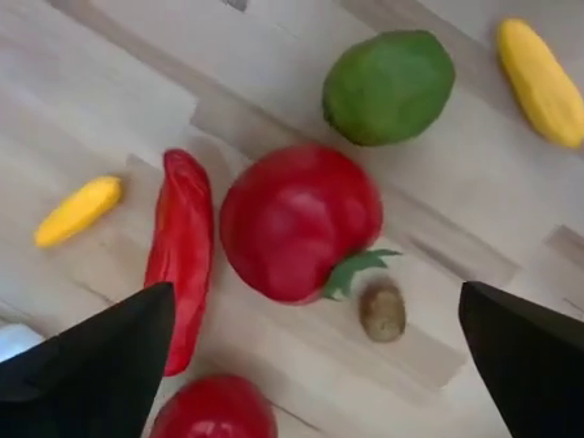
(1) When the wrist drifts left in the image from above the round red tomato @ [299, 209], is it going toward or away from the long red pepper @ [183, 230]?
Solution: Toward
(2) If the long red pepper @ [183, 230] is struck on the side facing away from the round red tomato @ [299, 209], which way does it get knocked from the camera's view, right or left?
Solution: Right
